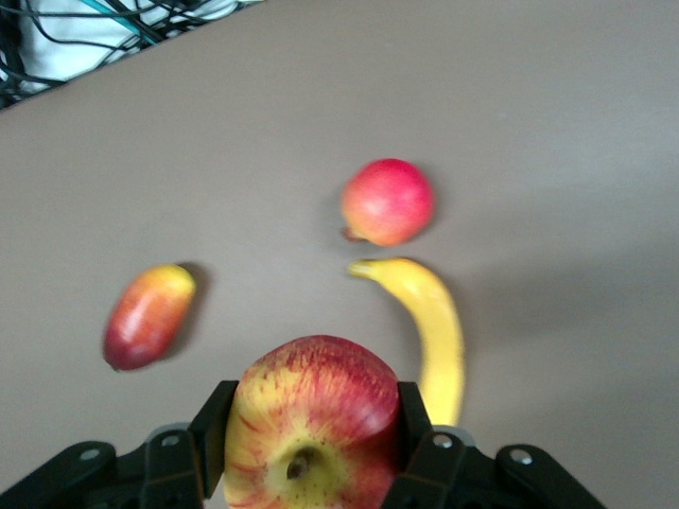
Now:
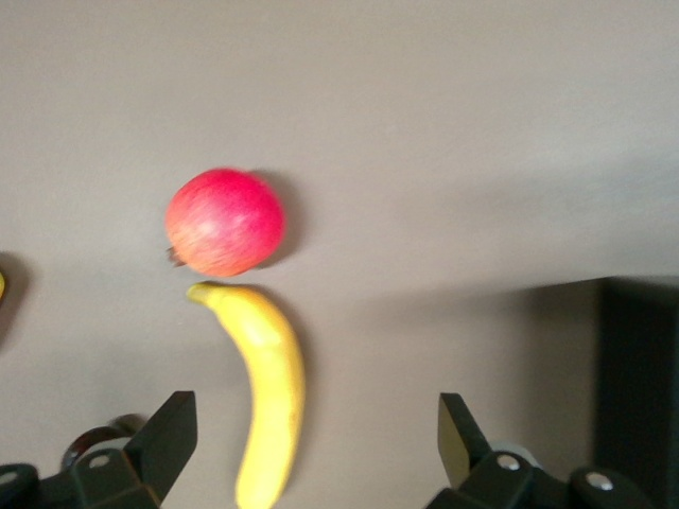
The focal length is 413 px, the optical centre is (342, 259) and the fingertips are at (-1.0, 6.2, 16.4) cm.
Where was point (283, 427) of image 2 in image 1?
[454, 364]
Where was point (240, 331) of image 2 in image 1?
[404, 290]
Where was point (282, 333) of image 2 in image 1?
[440, 289]
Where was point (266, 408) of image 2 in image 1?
[436, 350]
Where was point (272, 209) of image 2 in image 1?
[425, 185]
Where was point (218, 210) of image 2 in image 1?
[391, 187]
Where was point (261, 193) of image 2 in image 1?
[416, 173]
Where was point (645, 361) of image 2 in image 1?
out of view
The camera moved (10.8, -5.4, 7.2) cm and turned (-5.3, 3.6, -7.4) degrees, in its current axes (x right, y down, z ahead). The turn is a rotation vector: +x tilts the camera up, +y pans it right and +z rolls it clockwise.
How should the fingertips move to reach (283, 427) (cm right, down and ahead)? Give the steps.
Same point in image 1: (454, 364)
Lens distortion: small
Corrected for the turn = (454, 364) rotated by (5.3, -3.6, 7.4) degrees = (413, 334)
Disparity in x = 413 - 283 = 130 px
Pixels from centre = 413 - 342 = 71 px
Depth = (focal length * move right - pixels from centre * move ahead) / disparity = (413 * 10.8 - 71 * 7.2) / 130 = (4460.4 - 511.2) / 130 = 3949.2 / 130 = 30.4 cm
Right of the camera = (x - centre x) * depth / focal length = (283 - 342) * 30.4 / 413 = -4.3 cm
Down from the camera = (y - centre y) * depth / focal length = (427 - 259) * 30.4 / 413 = 12.4 cm
Offset = (right, down, depth) - fingertips = (-4.3, 12.4, 30.4) - (-1.0, 6.2, 16.4) = (-3.3, 6.2, 14.0) cm
Between the fingers? no
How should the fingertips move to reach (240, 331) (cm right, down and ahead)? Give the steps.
Same point in image 1: (404, 290)
Lens distortion: small
Corrected for the turn = (404, 290) rotated by (5.3, -3.6, 7.4) degrees = (376, 258)
Disparity in x = 376 - 240 = 136 px
Pixels from centre = 376 - 342 = 34 px
Depth = (focal length * move right - pixels from centre * move ahead) / disparity = (413 * 10.8 - 34 * 7.2) / 136 = (4460.4 - 244.8) / 136 = 4215.6 / 136 = 31.0 cm
Right of the camera = (x - centre x) * depth / focal length = (240 - 342) * 31.0 / 413 = -7.7 cm
Down from the camera = (y - centre y) * depth / focal length = (331 - 259) * 31.0 / 413 = 5.4 cm
Offset = (right, down, depth) - fingertips = (-7.7, 5.4, 31.0) - (-1.0, 6.2, 16.4) = (-6.7, -0.8, 14.6) cm
Between the fingers? no
